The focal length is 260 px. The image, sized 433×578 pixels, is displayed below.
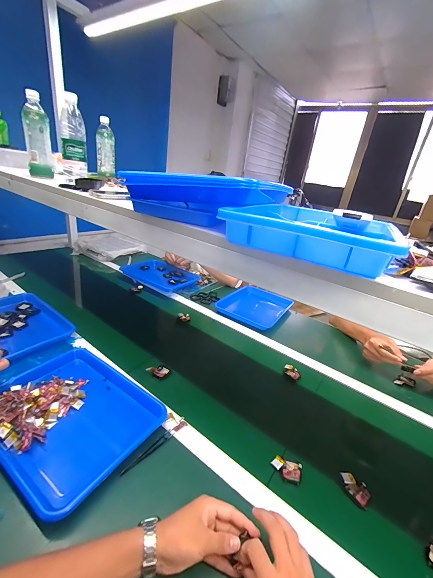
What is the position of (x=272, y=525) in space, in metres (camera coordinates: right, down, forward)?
(0.075, 0.312, 0.344)

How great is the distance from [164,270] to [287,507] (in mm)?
1025

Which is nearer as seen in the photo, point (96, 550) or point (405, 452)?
point (96, 550)

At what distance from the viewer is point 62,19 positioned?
3.585ft

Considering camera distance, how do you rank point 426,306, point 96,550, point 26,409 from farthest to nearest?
1. point 26,409
2. point 96,550
3. point 426,306

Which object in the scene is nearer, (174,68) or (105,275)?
(105,275)

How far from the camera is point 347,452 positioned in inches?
39.94

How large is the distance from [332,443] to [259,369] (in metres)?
0.58

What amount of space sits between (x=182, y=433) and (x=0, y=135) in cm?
145.8

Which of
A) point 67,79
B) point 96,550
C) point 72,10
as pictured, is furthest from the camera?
point 67,79

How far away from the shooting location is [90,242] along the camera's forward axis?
1.40 metres

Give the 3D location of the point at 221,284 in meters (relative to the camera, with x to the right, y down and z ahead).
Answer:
(0.025, -0.020, 1.249)

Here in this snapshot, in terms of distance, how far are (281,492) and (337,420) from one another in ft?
2.41

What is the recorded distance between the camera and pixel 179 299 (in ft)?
3.54

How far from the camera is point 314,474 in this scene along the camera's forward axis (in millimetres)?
484

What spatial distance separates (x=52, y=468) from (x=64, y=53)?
1.56 m

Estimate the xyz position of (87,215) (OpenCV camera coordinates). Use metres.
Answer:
(-0.307, -0.174, 0.617)

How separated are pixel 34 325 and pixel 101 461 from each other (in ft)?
1.77

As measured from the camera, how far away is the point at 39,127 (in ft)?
2.26

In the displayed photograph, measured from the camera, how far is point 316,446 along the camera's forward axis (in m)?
1.08

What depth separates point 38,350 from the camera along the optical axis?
68.6 centimetres

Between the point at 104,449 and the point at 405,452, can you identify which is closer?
the point at 104,449

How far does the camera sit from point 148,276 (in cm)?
124.2
